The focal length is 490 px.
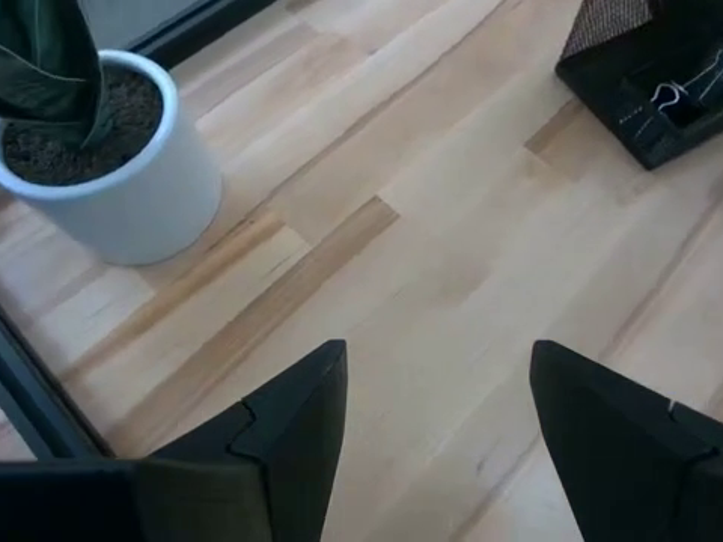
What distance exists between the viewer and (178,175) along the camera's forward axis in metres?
0.258

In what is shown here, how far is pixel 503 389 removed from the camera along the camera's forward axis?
0.793 ft

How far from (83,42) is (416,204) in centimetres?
17.6

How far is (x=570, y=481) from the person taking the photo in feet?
0.276

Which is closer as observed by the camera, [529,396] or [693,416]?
[693,416]

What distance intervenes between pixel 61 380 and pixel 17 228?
0.106 m

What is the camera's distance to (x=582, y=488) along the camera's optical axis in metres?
0.080

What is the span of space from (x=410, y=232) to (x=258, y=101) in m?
0.141

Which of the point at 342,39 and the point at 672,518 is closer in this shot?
the point at 672,518

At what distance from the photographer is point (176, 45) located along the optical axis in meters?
0.351

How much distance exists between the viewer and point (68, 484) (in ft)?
0.119

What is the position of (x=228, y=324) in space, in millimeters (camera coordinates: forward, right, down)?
(273, -73, 29)

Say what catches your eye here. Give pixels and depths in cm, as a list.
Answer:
- white plant pot (109, 166): 24.1 cm
- binder clip (695, 92): 28.8 cm

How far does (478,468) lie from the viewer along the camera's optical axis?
0.751ft

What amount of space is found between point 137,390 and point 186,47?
24.0 centimetres

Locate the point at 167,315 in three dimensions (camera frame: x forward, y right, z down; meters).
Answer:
(0.279, -0.107, 0.025)

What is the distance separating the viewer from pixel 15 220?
315 mm

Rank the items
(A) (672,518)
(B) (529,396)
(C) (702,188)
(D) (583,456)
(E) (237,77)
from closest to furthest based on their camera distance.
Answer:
(A) (672,518) → (D) (583,456) → (B) (529,396) → (C) (702,188) → (E) (237,77)
